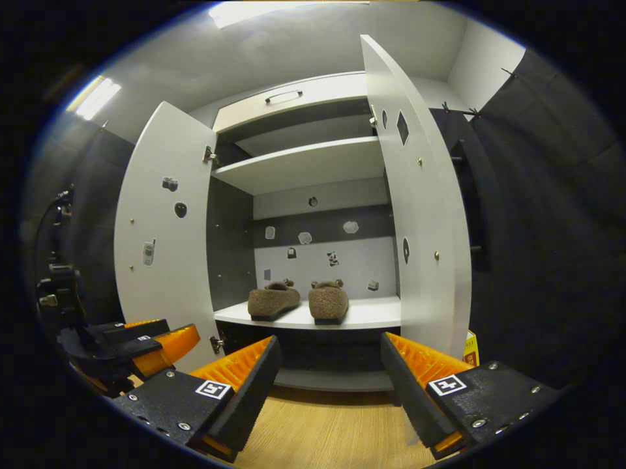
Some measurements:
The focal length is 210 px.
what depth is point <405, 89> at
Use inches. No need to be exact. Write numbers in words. Six inches.
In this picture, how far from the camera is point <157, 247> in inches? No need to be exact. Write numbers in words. Thirteen inches.
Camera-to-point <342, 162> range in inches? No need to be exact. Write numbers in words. Twenty-three inches.
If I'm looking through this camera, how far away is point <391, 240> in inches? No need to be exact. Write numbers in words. Twenty-six inches.
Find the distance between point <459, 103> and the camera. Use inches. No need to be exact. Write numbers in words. Forty-three inches.
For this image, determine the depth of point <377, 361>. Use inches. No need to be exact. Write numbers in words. Eighteen inches.
